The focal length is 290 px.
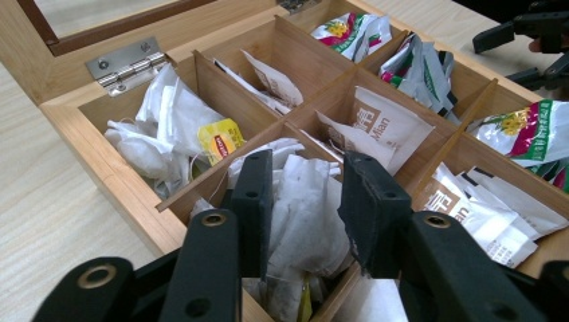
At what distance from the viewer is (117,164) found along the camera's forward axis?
0.120m

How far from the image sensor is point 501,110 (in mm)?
201

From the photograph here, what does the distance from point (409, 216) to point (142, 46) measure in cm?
15.7

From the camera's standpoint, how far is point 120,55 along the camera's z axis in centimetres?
15.1

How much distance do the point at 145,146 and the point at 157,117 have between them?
19 millimetres

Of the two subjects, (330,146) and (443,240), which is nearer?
(443,240)

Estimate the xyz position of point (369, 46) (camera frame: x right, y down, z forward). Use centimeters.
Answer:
(6.4, -8.6, 21.7)

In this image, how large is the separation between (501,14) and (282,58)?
49.4 cm

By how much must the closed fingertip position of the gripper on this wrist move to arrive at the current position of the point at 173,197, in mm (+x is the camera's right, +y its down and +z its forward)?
(-53, 7, 1)

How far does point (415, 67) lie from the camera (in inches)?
7.49

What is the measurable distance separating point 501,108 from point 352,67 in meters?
0.113

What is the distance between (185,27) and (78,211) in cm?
13.1

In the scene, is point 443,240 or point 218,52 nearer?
point 443,240

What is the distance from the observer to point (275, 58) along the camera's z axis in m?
0.219

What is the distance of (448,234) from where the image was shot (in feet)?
0.212

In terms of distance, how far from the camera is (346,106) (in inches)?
7.39

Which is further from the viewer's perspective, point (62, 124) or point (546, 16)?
point (546, 16)

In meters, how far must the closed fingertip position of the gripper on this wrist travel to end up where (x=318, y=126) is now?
0.068

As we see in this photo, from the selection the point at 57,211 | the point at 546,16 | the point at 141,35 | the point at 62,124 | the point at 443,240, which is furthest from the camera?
the point at 546,16

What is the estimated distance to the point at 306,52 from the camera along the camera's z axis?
201 millimetres

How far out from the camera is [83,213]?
18.0 centimetres

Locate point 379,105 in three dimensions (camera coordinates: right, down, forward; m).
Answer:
(0.056, -0.033, 0.173)

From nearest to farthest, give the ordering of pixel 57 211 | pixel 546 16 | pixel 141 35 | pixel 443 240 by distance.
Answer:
pixel 443 240 < pixel 141 35 < pixel 57 211 < pixel 546 16

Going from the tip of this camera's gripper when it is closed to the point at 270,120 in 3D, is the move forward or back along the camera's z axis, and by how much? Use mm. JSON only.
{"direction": "forward", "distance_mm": 39}

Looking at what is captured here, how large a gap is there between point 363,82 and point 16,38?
0.171 meters

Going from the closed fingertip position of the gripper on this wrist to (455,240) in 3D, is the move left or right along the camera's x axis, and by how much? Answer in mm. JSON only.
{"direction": "right", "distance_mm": 27}

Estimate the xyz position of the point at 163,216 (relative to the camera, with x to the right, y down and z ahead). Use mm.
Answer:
(-46, 21, 110)
